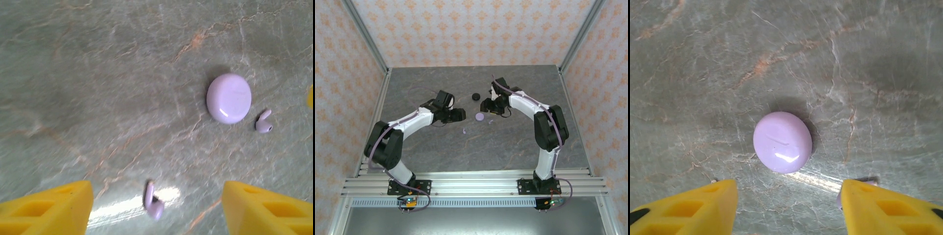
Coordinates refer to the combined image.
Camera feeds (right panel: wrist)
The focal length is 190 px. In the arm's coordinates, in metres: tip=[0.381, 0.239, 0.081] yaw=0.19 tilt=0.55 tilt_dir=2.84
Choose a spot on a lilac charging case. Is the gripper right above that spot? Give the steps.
Lilac charging case: pixel (782, 142)
Spot straight below the gripper: (828, 146)
Error right in the image ≈ -0.028 m
Error up in the image ≈ 0.006 m
Image right, in the arm's axes = (cos(yaw), sin(yaw)) = (cos(0.19), sin(0.19)) = (0.982, 0.189)
Image up, in the arm's axes = (-sin(yaw), cos(yaw)) = (-0.189, 0.982)
Move = error right × image right + error up × image up = -0.028 × (0.982, 0.189) + 0.006 × (-0.189, 0.982) = (-0.029, 0.001) m
Target = tip + move = (0.381, 0.239) + (-0.029, 0.001) = (0.352, 0.240) m
Length of the move = √((-0.029)² + 0.001²) = 0.029 m
Lined up (within 0.02 m)? 0.029 ≥ 0.02, so no
